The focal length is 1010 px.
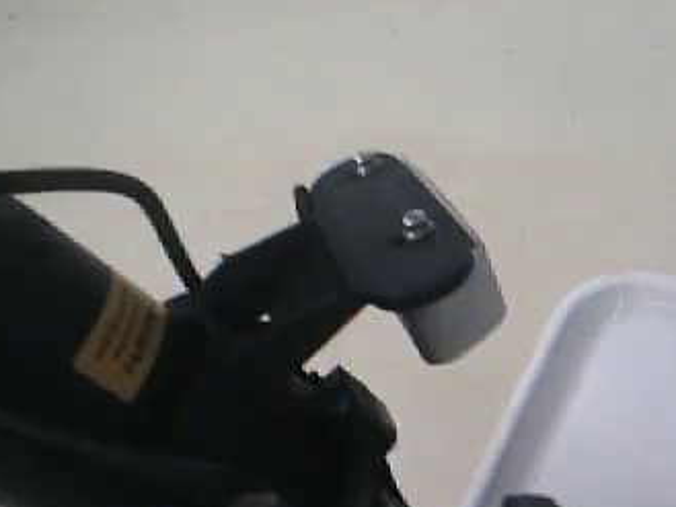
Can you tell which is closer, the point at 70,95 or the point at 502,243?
the point at 502,243

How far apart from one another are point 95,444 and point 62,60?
1.972 ft

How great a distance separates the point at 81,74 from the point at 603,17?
1.231 ft

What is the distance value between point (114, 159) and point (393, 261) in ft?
1.533

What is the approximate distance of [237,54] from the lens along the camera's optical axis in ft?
2.132

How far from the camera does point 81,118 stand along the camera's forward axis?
2.264 feet

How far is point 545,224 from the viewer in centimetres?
45.2

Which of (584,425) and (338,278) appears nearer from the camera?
(338,278)

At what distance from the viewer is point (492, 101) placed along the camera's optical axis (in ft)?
1.693

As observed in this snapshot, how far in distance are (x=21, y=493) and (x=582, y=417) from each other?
24.8cm

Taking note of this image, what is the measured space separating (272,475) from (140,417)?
0.031 meters

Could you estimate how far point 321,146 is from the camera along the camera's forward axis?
0.558 metres

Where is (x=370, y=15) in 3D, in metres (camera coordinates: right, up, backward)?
(0.020, 0.141, -0.609)

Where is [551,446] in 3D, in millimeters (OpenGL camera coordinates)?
(82, -74, -383)

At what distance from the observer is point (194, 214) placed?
0.573 metres

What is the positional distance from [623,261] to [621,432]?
3.18 inches

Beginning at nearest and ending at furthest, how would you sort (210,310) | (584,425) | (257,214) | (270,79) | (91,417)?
(91,417)
(210,310)
(584,425)
(257,214)
(270,79)

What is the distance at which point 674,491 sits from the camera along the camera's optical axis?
0.349 metres

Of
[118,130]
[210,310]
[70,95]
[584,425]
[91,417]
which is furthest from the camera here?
[70,95]

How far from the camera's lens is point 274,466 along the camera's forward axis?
0.210m

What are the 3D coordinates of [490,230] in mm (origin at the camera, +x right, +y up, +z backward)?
(70, 11, -465)

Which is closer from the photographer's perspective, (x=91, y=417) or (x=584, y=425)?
(x=91, y=417)

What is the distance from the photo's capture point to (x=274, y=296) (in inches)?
8.53
